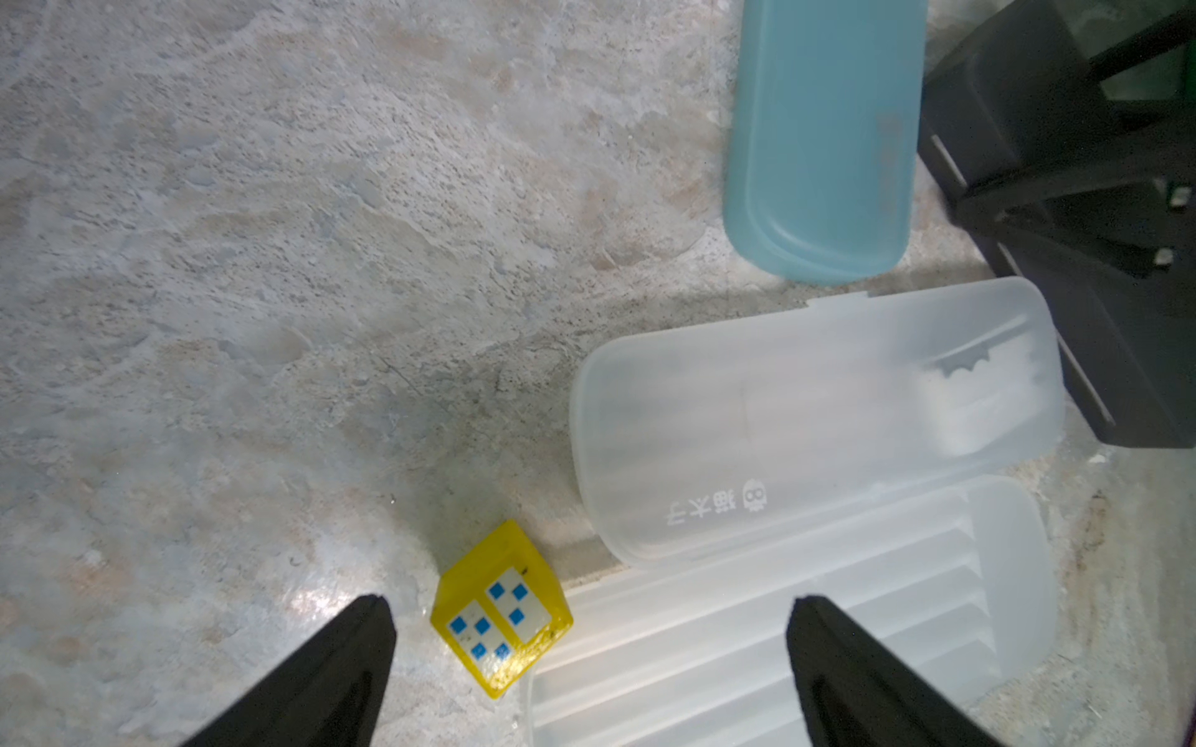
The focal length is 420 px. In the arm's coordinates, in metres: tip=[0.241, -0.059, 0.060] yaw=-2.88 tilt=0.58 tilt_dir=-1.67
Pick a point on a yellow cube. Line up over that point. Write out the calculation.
Yellow cube: pixel (500, 610)
Spot straight below the gripper: (558, 539)
Error right in the picture ≈ -0.020 m
Error up in the picture ≈ -0.008 m
Picture right, in the arm's axes = (cos(yaw), sin(yaw)) = (cos(-2.88), sin(-2.88)) = (-0.966, -0.259)
Picture up, in the arm's axes = (-sin(yaw), cos(yaw)) = (0.259, -0.966)
Move = error right × picture right + error up × picture up = -0.020 × (-0.966, -0.259) + (-0.008) × (0.259, -0.966) = (0.017, 0.013) m
New position = tip + move = (0.241, -0.059) + (0.017, 0.013) = (0.258, -0.046) m
Length of the move = √(0.017² + 0.013²) = 0.021 m
Lined up to begin with (within 0.02 m)? 0.021 ≥ 0.02, so no
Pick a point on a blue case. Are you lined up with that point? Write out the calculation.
Blue case: pixel (828, 97)
Spot straight below the gripper: (558, 539)
Error right in the picture ≈ 0.104 m
Error up in the picture ≈ 0.156 m
Picture right, in the arm's axes = (cos(yaw), sin(yaw)) = (cos(-2.88), sin(-2.88)) = (-0.966, -0.259)
Picture up, in the arm's axes = (-sin(yaw), cos(yaw)) = (0.259, -0.966)
Move = error right × picture right + error up × picture up = 0.104 × (-0.966, -0.259) + 0.156 × (0.259, -0.966) = (-0.060, -0.178) m
New position = tip + move = (0.241, -0.059) + (-0.060, -0.178) = (0.181, -0.237) m
Length of the move = √((-0.060)² + (-0.178)²) = 0.188 m
Lined up (within 0.02 m)? 0.188 ≥ 0.02, so no
